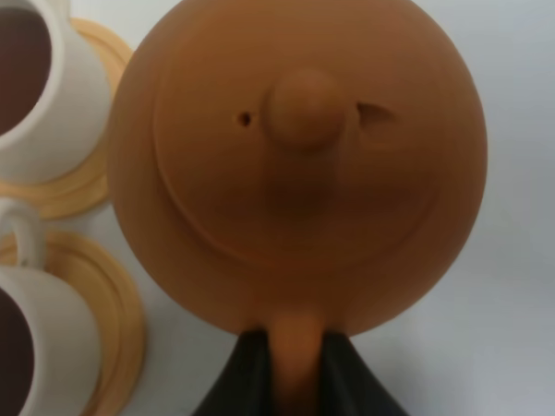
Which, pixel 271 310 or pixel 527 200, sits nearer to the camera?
pixel 271 310

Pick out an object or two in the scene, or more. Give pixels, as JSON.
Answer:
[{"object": "brown teapot", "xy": [295, 158]}]

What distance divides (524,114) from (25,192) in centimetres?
15.9

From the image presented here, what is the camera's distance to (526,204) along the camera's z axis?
0.16m

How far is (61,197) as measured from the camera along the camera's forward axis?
185 mm

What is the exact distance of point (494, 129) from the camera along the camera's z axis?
16.9 cm

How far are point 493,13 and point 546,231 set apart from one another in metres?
0.07

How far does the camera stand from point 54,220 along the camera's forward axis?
0.607 feet

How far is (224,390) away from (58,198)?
12.6 centimetres

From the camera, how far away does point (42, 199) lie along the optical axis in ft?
0.61

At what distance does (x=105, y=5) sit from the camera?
20.1 cm

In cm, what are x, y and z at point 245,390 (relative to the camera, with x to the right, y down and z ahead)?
(-0.5, 2.6, 8.0)

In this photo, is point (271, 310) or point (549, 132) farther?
point (549, 132)

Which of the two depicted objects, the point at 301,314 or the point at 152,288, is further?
the point at 152,288

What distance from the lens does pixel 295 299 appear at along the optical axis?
10.2cm

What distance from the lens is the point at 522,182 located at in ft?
0.54

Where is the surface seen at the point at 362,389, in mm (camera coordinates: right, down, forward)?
(12, 25, 79)
